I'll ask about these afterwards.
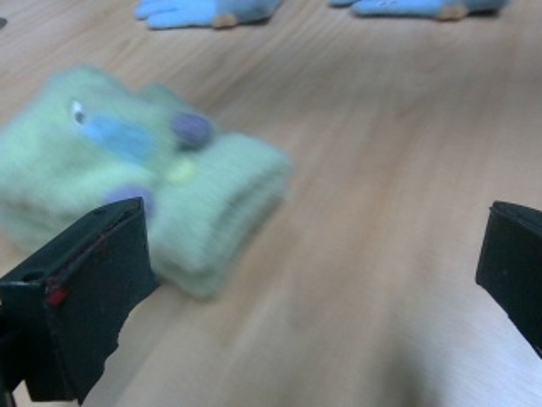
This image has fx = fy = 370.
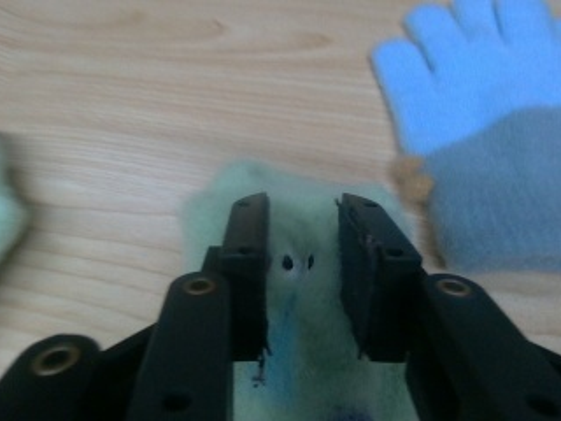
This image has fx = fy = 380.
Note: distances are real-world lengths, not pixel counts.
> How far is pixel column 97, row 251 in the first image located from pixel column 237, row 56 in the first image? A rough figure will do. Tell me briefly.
Roughly 22 centimetres.
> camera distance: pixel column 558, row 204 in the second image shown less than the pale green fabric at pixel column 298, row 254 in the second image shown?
No.
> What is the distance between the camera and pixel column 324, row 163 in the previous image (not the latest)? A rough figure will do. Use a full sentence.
Pixel column 324, row 163 in the previous image (not the latest) sits about 18 centimetres away.
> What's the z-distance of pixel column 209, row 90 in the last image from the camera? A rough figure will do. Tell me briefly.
It's roughly 16 centimetres from the lens.
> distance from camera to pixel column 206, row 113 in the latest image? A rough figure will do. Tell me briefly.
It's roughly 16 centimetres from the lens.
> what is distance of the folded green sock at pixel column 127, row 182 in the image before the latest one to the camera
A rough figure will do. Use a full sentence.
The folded green sock at pixel column 127, row 182 in the image before the latest one sits about 13 centimetres away.
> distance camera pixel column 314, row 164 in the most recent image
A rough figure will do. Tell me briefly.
Close to 15 centimetres.
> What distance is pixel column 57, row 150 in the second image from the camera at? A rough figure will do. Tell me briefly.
Roughly 15 centimetres from the viewpoint.
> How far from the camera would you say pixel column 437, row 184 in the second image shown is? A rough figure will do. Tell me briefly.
Maybe 13 centimetres.
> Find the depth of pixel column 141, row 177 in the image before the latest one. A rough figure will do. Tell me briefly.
Roughly 14 centimetres from the viewpoint.
